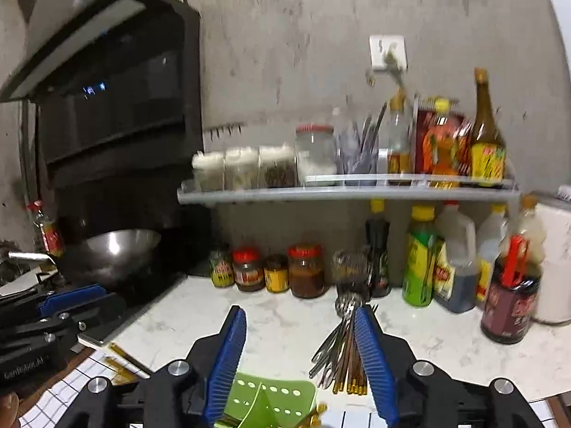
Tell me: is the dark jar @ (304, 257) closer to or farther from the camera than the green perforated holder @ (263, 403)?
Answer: Farther.
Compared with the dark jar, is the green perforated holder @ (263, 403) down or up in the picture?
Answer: Down.
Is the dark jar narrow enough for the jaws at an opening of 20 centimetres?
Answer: Yes.
